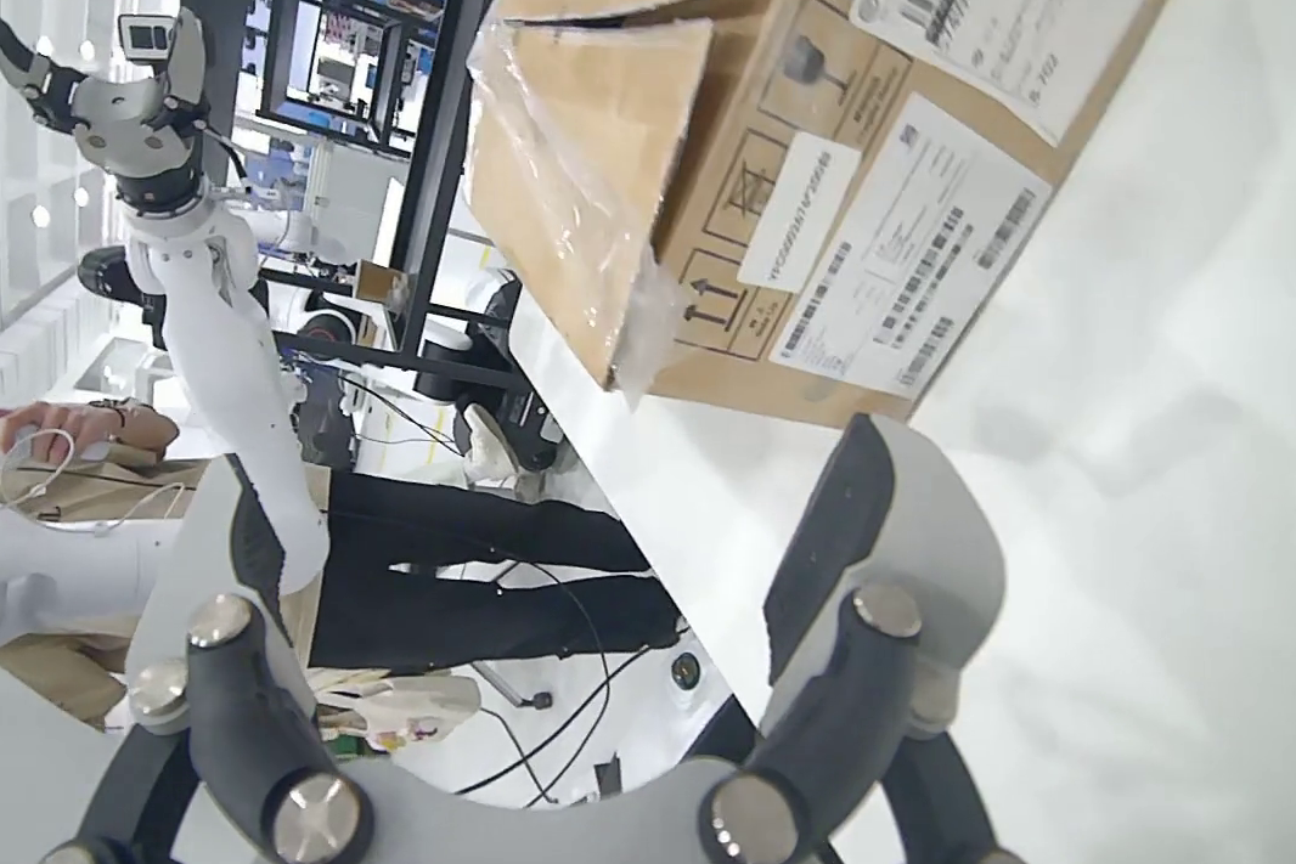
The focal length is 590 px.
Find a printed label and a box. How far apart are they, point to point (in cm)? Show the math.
Printed label: at (946, 209), depth: about 20.8 cm
Box: at (805, 40), depth: about 16.3 cm
Difference in the image plane: about 7.8 cm
Depth difference = 20.8 - 16.3 = 4.5 cm
Total distance = sqrt(difference in the image plane^2 + depth difference^2) = sqrt(7.8^2 + 4.5^2) = 9.0 cm
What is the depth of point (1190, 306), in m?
0.186
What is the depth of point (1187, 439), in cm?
18.3
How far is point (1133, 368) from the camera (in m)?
0.200
